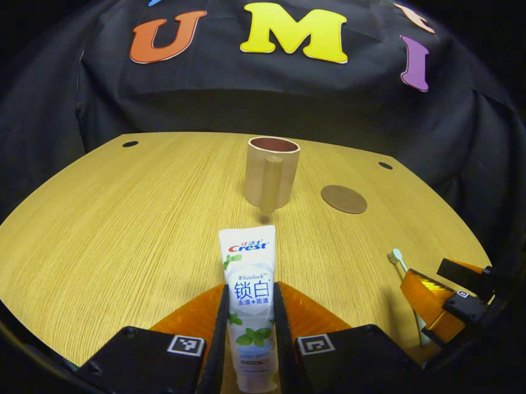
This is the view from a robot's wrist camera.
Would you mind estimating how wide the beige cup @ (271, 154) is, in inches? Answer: 2.6 inches
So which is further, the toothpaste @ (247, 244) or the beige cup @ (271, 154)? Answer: the beige cup
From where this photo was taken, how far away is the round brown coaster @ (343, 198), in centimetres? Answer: 31.9 centimetres
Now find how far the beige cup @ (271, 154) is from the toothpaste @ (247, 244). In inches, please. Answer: 5.5 inches
